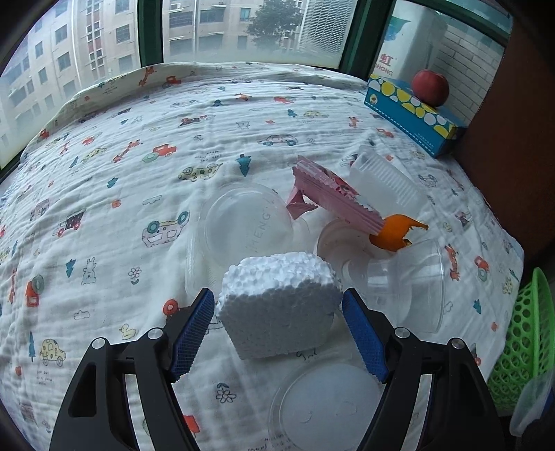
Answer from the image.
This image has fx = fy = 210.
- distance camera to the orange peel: 14.4 centimetres
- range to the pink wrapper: 12.0 centimetres
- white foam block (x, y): <281, 301>
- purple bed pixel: No purple bed in view
